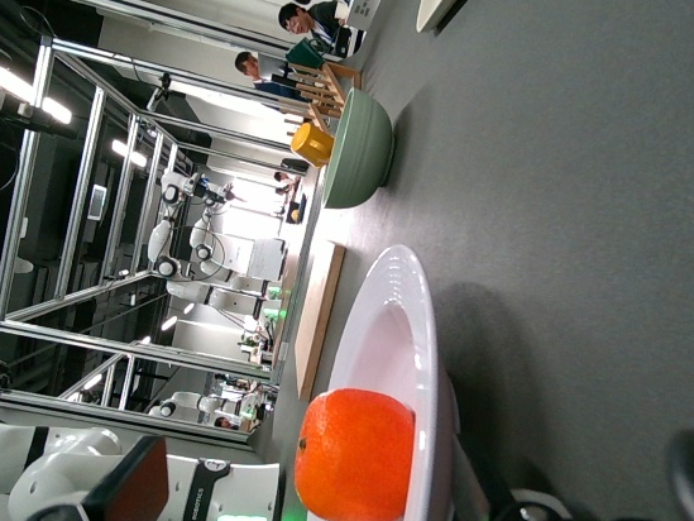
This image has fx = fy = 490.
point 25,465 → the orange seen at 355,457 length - 30.5 inches
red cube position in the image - red cube not visible
